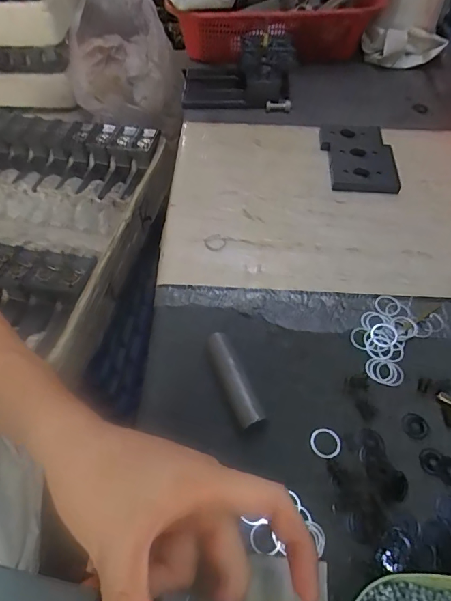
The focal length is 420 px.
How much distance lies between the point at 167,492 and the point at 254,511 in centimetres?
5.1

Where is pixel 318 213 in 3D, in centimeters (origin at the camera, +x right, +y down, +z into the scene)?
(11.6, -10.9, 53.2)

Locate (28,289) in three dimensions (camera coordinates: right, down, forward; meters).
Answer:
(-0.303, -0.017, 0.624)

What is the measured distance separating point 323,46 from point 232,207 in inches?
16.30

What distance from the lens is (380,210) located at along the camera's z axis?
1.751 ft

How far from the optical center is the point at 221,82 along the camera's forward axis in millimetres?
698

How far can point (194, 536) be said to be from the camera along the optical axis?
0.227 metres

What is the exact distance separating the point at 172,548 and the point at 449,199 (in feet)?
1.725

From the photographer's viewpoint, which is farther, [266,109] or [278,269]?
[266,109]

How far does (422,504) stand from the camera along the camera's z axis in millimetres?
337

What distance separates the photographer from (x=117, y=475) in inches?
8.24

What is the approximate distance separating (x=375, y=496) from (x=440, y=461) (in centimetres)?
7.0

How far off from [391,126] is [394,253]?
258mm

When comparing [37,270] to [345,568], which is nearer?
[345,568]

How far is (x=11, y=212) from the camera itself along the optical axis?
2.539ft

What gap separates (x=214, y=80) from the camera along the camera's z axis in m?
0.703

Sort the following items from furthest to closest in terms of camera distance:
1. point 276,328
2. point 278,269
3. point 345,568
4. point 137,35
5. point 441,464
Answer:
1. point 137,35
2. point 278,269
3. point 276,328
4. point 441,464
5. point 345,568

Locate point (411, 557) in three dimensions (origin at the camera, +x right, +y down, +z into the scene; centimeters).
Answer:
(13.8, 19.2, 31.5)

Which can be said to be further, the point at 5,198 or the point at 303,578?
the point at 5,198

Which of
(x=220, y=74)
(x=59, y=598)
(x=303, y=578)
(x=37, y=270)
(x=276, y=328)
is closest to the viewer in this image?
(x=59, y=598)

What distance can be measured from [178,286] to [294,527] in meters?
0.287

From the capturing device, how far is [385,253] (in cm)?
49.1

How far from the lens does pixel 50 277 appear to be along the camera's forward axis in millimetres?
630
